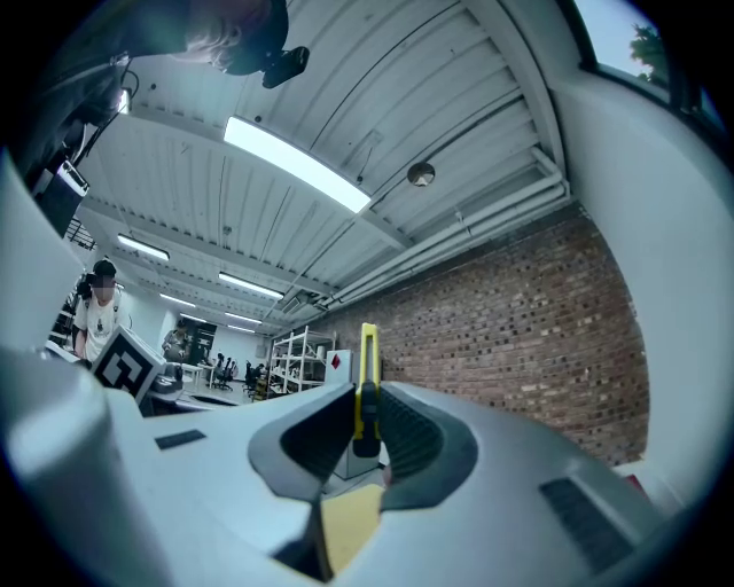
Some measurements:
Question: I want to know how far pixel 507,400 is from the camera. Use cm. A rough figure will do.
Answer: From where the picture was taken, pixel 507,400 is about 106 centimeters away.

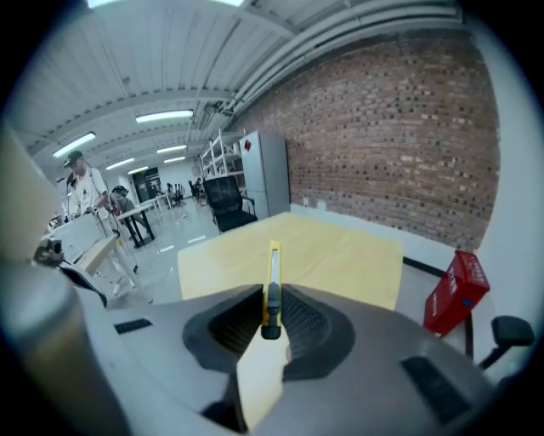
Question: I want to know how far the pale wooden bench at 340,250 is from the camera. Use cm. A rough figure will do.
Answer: From where the picture was taken, the pale wooden bench at 340,250 is about 36 centimeters away.

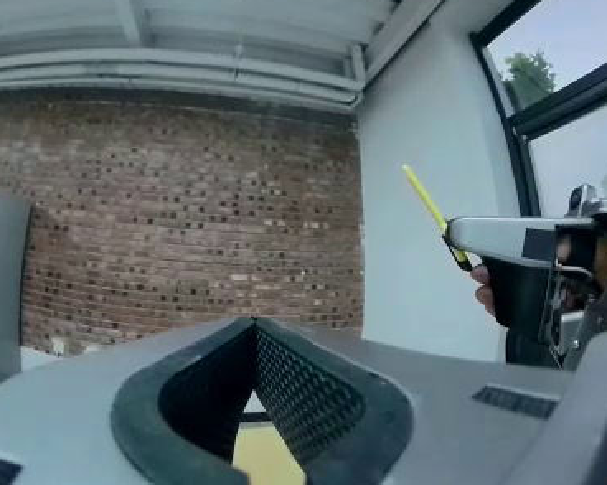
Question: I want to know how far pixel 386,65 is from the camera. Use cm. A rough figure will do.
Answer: From where the picture was taken, pixel 386,65 is about 165 centimeters away.

